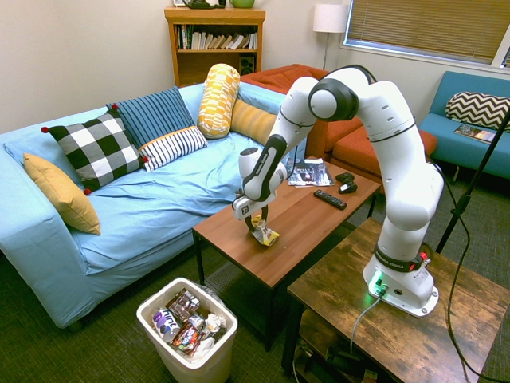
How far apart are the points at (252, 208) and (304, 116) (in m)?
0.46
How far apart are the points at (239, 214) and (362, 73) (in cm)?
62.8
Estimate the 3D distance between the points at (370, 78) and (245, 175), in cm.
50.8
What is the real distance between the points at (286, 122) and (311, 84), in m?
0.12
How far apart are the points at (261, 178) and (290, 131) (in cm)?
17.5
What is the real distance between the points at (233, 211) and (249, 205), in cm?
6.1
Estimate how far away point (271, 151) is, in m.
0.93
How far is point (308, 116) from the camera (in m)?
0.87
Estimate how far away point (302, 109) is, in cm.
85.8
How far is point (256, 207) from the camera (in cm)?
121.6
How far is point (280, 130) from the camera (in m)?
0.92
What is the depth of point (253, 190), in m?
1.01
